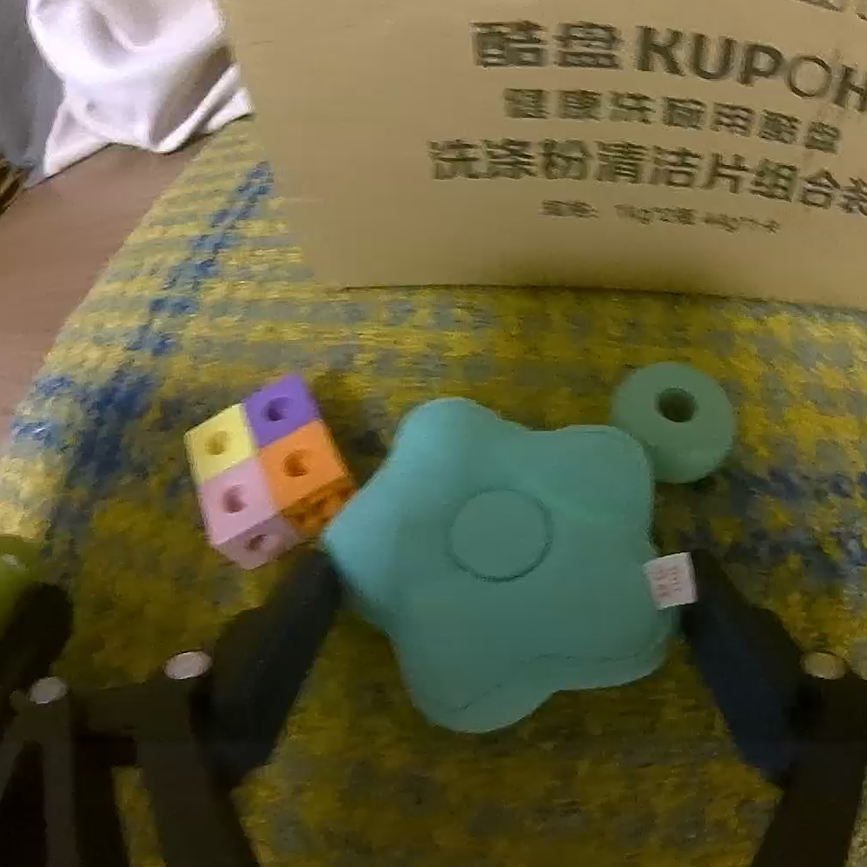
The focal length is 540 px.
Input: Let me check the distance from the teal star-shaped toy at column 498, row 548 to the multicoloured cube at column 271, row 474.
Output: 6.3 centimeters
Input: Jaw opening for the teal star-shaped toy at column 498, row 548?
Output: 6.8 centimeters
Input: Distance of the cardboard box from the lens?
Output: 10.8 centimeters
